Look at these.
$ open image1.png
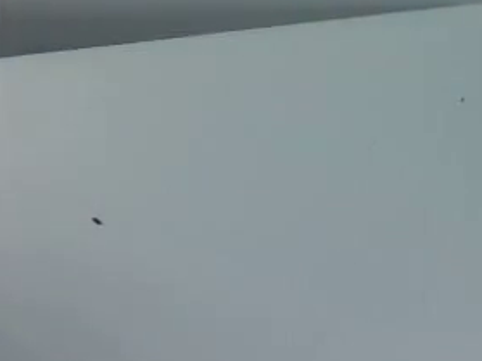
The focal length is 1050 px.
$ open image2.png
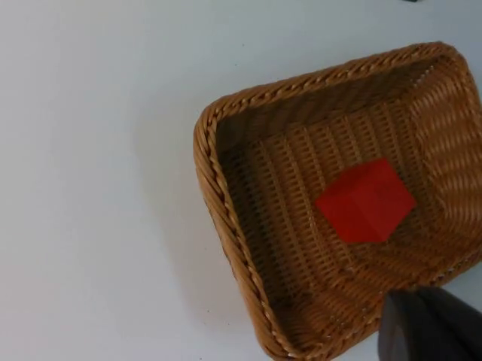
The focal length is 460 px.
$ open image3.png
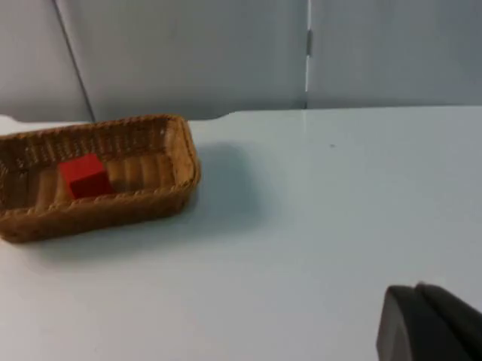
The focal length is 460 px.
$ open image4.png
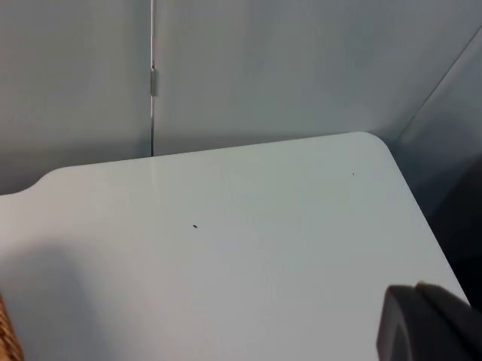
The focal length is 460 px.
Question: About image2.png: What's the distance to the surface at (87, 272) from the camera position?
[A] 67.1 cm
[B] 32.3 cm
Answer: B

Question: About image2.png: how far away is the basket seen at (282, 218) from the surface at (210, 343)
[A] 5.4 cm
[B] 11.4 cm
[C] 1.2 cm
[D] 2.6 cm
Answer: B

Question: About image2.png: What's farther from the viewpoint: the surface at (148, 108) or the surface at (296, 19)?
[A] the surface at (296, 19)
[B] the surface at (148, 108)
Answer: A

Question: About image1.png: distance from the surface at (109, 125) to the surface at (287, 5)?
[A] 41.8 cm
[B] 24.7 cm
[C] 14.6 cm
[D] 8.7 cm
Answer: C

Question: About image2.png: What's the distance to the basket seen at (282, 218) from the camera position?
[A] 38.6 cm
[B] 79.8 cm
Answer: A

